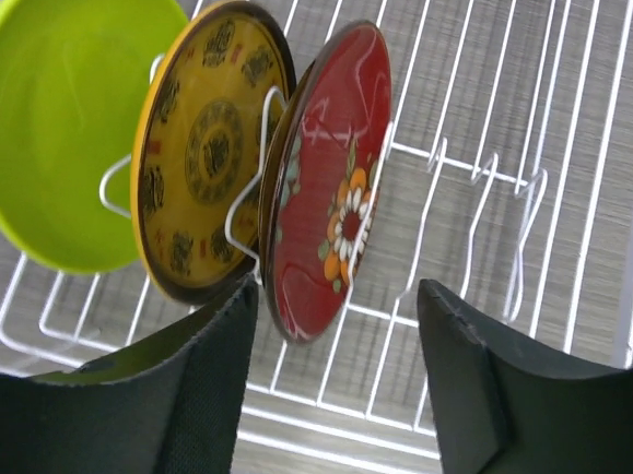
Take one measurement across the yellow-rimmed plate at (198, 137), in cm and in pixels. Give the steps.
True span ≈ 13.0 cm
Opposite edges: (171, 297), (241, 1)
Apparent span = √((241 - 171)² + (297 - 1)²) = 304 px
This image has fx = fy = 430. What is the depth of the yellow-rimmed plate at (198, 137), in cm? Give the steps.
Depth = focal length · true span / apparent span = 430 · 13.0 / 304 = 18.4 cm
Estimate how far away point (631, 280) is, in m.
0.306
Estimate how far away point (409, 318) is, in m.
0.291
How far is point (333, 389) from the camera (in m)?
0.280
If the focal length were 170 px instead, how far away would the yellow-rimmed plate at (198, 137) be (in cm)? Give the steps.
Depth = focal length · true span / apparent span = 170 · 13.0 / 304 = 7.3 cm
